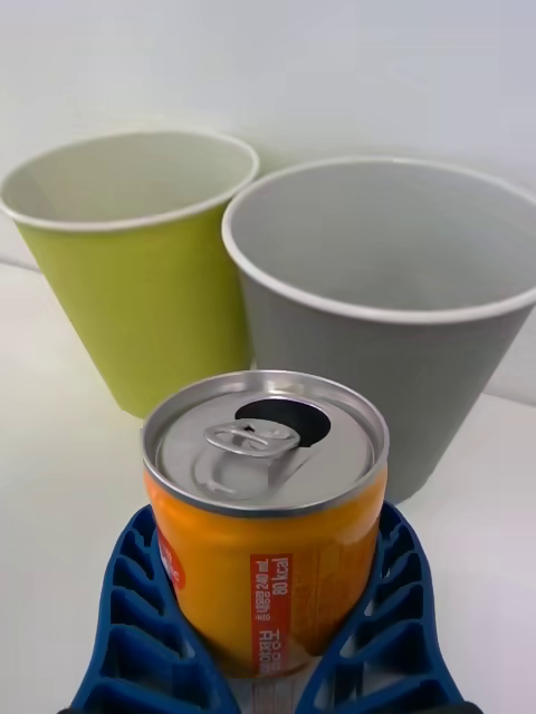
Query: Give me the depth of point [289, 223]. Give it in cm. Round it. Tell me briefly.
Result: About 34 cm.
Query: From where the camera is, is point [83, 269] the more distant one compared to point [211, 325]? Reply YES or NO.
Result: NO
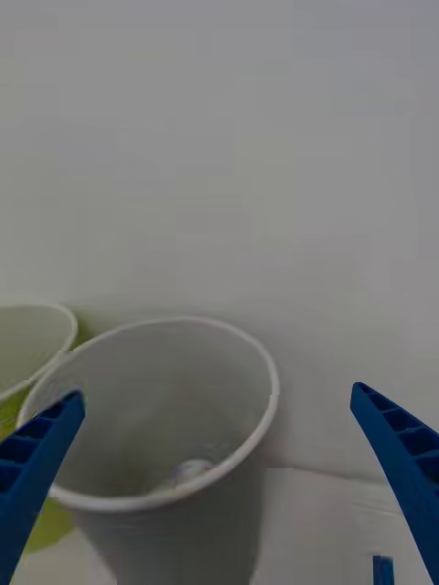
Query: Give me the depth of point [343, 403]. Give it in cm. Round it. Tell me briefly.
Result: About 39 cm.
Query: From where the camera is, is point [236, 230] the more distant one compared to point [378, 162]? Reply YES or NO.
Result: YES
